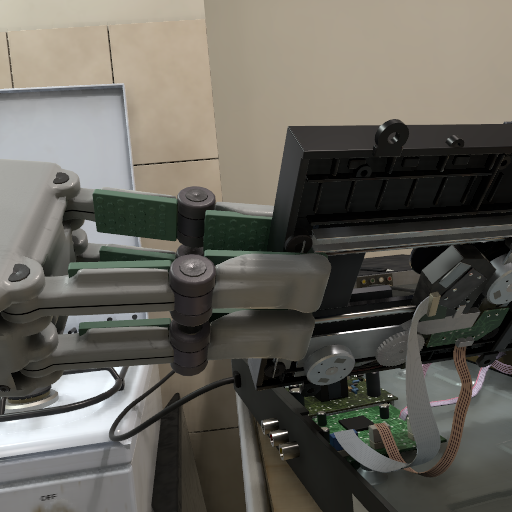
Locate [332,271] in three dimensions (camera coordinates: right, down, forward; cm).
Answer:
(3.3, 0.7, 20.9)

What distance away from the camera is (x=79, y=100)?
0.991 metres

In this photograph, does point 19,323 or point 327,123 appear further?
point 327,123

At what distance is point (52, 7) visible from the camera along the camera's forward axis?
1033 millimetres

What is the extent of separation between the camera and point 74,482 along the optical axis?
48.5 centimetres

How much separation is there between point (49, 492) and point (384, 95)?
1293mm

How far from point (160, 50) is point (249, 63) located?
1.286 ft

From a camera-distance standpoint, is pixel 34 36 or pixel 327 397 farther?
pixel 34 36

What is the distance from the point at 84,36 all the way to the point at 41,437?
2.810 feet

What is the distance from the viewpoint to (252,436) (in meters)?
0.331

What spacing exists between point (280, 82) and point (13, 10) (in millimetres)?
681

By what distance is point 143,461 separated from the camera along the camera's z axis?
24.00 inches

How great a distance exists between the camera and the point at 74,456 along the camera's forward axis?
48.9cm

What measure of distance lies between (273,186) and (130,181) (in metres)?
0.501

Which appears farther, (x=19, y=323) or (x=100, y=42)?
(x=100, y=42)

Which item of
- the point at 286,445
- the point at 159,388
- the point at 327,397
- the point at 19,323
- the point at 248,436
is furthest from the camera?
the point at 159,388

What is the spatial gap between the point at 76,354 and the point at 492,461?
22.1 cm

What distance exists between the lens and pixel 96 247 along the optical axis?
22.3cm

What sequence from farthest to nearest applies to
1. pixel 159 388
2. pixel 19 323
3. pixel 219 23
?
pixel 219 23 > pixel 159 388 > pixel 19 323

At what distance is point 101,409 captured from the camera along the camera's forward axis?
1.837 feet

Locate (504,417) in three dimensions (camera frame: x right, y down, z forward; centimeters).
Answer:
(15.9, 10.4, 31.4)

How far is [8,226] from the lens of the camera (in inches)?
6.66

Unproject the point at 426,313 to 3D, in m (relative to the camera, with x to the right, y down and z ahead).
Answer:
(0.078, 0.026, 0.224)
